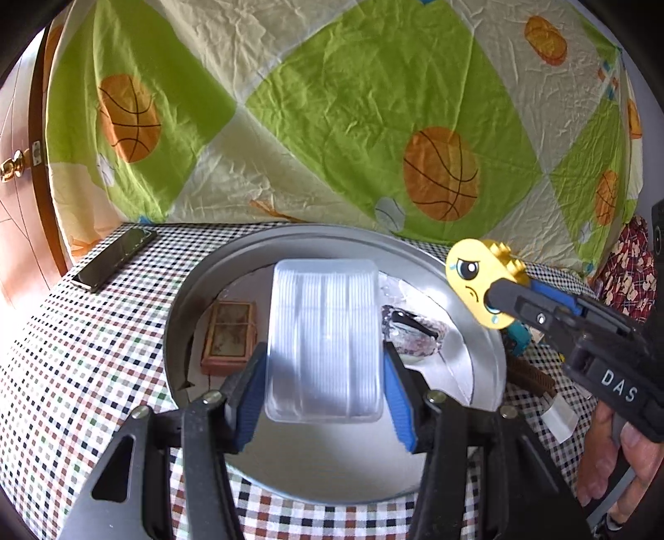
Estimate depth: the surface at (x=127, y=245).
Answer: 307 mm.
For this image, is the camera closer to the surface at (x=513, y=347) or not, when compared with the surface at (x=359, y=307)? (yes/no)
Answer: no
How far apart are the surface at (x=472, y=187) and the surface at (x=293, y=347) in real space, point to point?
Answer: I'd say 410 mm.
